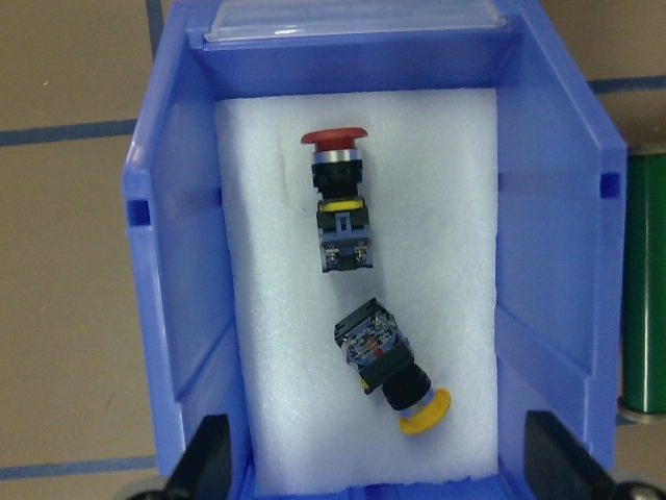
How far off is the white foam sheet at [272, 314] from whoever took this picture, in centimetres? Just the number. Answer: 31.1
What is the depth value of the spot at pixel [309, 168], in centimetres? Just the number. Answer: 29.8
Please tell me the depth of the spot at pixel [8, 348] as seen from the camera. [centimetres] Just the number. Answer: 34.2
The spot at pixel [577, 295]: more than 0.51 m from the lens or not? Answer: no
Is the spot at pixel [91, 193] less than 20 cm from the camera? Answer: no
